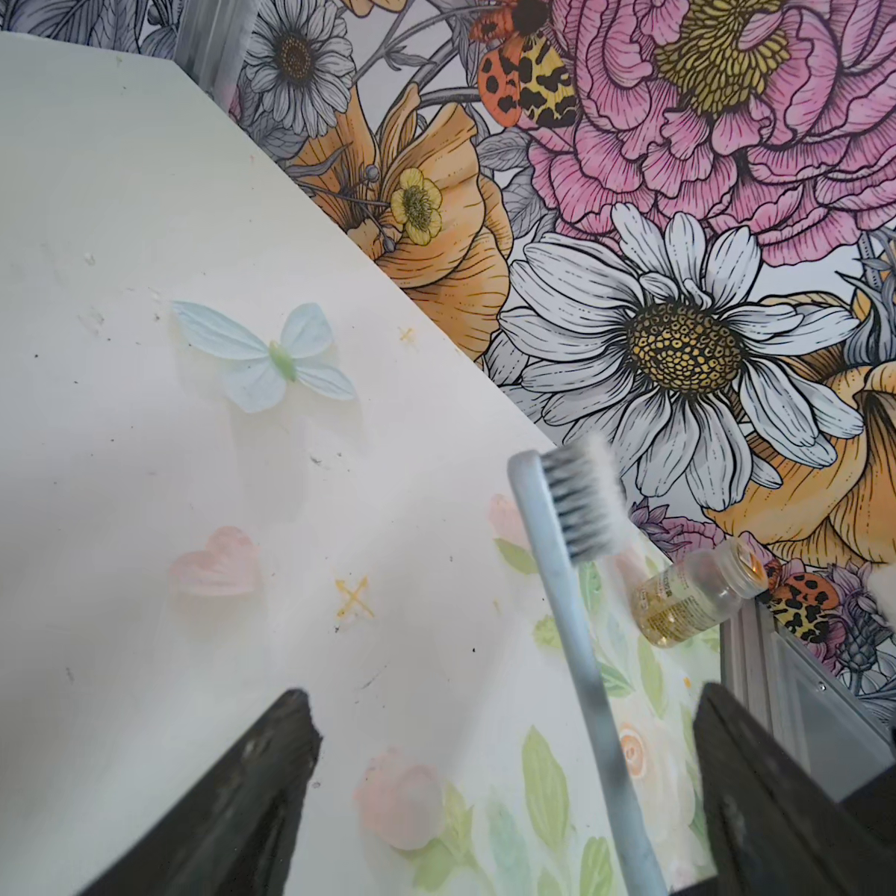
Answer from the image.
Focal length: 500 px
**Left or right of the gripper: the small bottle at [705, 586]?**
right

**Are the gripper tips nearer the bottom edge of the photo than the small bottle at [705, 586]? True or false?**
true

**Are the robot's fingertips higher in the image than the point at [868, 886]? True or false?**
true

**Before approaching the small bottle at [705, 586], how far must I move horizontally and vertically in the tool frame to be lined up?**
right: 14.6 centimeters, down: 17.4 centimeters

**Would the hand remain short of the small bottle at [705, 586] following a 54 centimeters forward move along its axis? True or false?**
false

